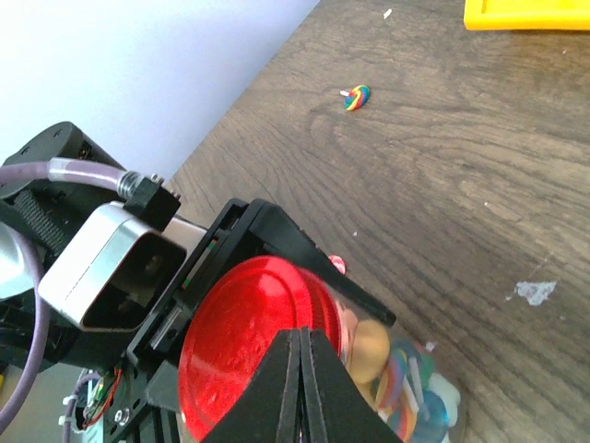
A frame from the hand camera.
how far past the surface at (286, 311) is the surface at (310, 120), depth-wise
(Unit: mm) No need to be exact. about 273 mm
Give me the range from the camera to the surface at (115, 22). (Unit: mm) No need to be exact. about 513 mm
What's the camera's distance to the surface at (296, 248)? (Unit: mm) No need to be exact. about 177 mm
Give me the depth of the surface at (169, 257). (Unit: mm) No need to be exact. about 165 mm
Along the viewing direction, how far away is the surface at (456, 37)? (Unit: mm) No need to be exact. about 305 mm
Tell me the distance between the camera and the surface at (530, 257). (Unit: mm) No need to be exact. about 186 mm
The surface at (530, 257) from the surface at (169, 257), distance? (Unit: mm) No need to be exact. about 182 mm
